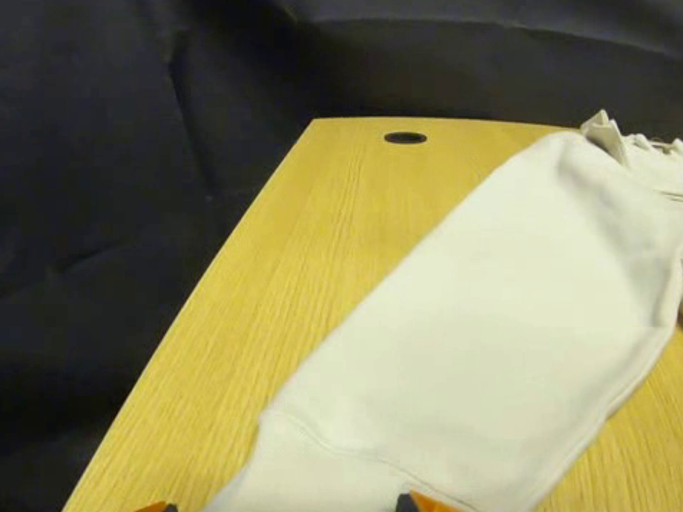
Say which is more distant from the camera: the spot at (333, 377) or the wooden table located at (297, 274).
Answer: wooden table located at (297, 274)
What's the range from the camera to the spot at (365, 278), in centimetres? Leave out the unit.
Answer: 25.7
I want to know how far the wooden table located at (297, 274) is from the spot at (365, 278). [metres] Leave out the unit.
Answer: 0.039
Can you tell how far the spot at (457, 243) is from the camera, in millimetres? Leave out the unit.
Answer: 266
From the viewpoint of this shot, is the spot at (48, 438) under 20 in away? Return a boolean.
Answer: false
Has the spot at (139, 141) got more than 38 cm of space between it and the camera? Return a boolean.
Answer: true
